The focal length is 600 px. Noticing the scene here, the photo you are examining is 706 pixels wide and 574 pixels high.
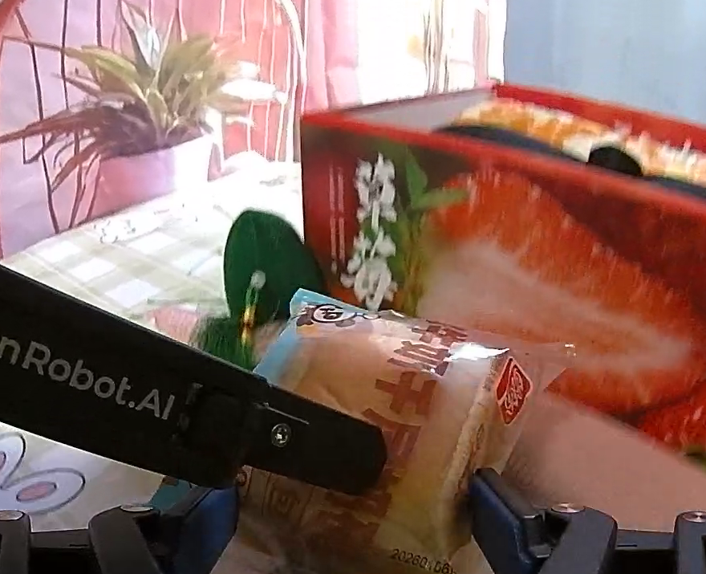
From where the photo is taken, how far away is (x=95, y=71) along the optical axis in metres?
0.532

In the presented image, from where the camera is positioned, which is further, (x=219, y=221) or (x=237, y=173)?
(x=237, y=173)

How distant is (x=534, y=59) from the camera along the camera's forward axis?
1.895 m

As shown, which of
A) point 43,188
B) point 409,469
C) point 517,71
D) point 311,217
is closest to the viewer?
point 409,469

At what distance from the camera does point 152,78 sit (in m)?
0.582

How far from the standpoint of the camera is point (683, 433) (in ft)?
0.753

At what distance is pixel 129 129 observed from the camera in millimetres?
581

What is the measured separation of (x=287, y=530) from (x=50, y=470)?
0.590ft

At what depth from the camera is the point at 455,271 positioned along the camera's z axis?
293 mm

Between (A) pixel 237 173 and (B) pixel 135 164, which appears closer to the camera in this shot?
(B) pixel 135 164

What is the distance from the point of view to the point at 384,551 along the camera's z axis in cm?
12.8

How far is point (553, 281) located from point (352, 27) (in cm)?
62.9

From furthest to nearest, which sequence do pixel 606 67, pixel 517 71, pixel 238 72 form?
pixel 517 71 → pixel 606 67 → pixel 238 72

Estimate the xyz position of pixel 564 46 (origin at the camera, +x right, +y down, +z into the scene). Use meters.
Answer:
(0.708, -0.824, 1.829)

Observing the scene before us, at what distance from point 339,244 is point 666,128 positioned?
260 mm

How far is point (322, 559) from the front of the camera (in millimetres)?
133

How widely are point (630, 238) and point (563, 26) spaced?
189.9 centimetres

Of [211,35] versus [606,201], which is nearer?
[606,201]

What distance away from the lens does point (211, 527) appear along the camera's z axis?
10.2cm

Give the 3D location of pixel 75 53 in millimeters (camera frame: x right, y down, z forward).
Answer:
(-268, -232, 508)

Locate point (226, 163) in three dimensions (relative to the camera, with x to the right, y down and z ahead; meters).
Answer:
(-0.149, -0.147, 0.690)

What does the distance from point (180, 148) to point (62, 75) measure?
0.164 metres

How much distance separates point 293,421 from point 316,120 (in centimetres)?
24.4
